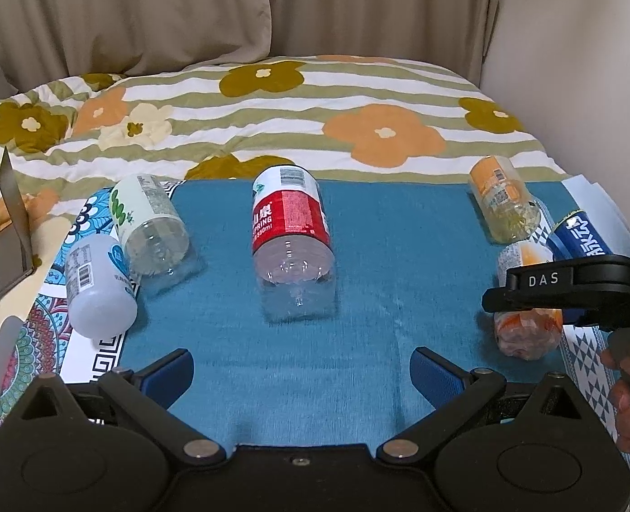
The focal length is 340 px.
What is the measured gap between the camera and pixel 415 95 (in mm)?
888

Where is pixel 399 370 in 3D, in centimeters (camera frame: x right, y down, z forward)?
(6.4, 8.5, 23.9)

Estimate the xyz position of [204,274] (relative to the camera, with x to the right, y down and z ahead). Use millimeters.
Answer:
(-98, 16, 289)

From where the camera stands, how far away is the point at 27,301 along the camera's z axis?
18.18 inches

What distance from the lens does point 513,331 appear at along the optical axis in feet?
0.72

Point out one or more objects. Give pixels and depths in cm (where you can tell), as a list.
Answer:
- bed (354, 97): 85.9 cm
- teal cloth (376, 278): 29.0 cm
- grey laptop (1, 251)
- flowered striped quilt (263, 110): 82.7 cm

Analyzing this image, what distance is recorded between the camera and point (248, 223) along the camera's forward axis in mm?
327

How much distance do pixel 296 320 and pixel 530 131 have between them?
108.6 centimetres

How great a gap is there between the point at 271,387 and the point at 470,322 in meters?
0.17

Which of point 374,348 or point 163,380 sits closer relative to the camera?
point 163,380

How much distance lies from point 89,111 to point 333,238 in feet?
3.77

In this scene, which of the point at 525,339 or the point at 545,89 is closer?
the point at 525,339

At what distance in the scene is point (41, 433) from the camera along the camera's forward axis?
0.05 metres

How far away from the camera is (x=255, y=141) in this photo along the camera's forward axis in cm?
74.8

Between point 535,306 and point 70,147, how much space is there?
3.758 ft

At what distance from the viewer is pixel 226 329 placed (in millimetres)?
258

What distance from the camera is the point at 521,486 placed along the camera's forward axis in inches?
1.64

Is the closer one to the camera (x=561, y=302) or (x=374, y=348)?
(x=561, y=302)
